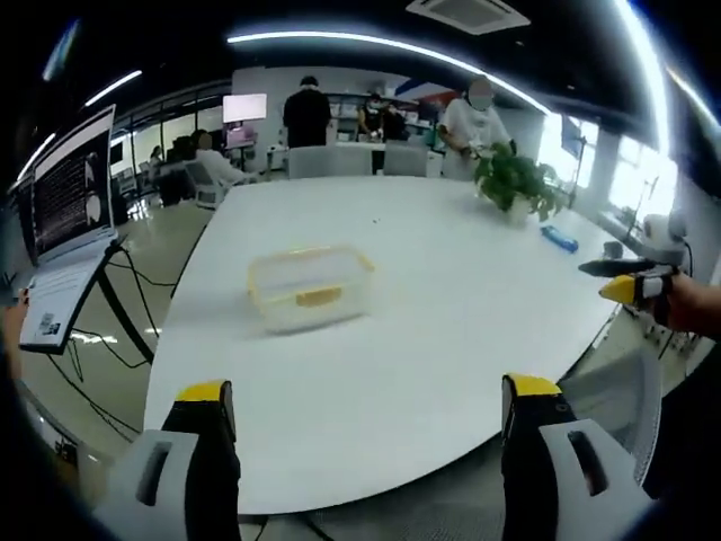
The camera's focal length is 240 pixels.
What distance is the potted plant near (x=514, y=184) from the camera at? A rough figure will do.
0.70 metres.
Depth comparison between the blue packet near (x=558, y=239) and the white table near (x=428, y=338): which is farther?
The blue packet.
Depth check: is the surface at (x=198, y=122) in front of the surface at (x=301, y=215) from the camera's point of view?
No.
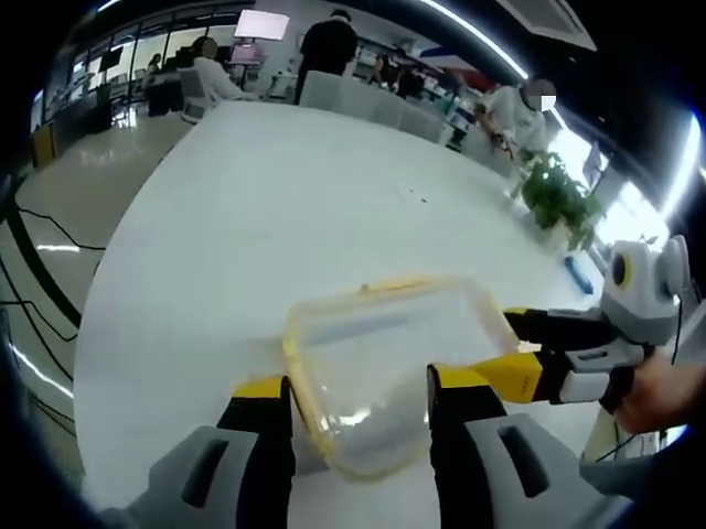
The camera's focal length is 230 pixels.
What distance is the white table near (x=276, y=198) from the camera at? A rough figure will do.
0.30 metres.
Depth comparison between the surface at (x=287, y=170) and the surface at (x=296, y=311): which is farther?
The surface at (x=287, y=170).
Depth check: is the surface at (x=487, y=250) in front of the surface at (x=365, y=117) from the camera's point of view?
Yes.
